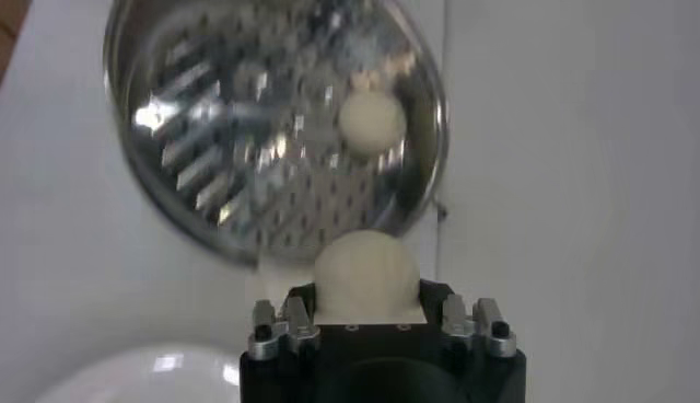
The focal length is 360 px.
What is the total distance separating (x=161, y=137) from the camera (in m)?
0.313

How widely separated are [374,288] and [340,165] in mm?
197

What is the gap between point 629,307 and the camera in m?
0.760

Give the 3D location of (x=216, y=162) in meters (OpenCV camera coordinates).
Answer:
(-0.126, -0.042, 0.331)

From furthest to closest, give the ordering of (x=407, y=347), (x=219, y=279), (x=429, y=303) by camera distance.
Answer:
(x=219, y=279), (x=429, y=303), (x=407, y=347)

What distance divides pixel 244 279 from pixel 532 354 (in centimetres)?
52.0

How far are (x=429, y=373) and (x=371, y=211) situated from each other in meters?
0.268

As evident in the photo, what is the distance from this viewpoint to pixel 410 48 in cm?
38.5

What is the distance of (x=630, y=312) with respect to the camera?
0.759m

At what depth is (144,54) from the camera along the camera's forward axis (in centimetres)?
31.5

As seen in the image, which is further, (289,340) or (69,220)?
(69,220)

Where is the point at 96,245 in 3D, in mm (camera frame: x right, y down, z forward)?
(-288, 42, 401)

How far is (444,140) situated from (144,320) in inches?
15.22

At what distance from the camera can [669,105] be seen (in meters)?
0.864

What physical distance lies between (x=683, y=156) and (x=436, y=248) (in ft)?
2.393

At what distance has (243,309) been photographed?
456 mm

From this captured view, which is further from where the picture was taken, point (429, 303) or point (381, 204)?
point (381, 204)

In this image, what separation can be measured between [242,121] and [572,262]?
2.268 ft

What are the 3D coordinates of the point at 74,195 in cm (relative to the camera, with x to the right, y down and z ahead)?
(-31.2, -1.4, 40.0)

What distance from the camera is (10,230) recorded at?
37.1cm

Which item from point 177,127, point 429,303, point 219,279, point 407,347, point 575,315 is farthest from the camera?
point 575,315

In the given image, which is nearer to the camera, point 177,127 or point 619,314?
point 177,127

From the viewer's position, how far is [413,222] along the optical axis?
325 mm
